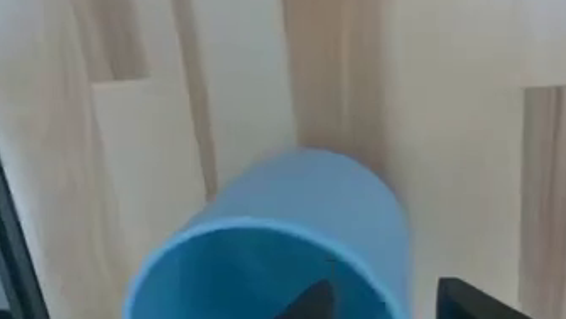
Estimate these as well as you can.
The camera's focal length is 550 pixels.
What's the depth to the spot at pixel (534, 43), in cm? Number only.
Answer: 19.9
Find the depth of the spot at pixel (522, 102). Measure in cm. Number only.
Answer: 20.5
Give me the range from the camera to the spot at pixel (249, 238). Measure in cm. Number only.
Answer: 23.4
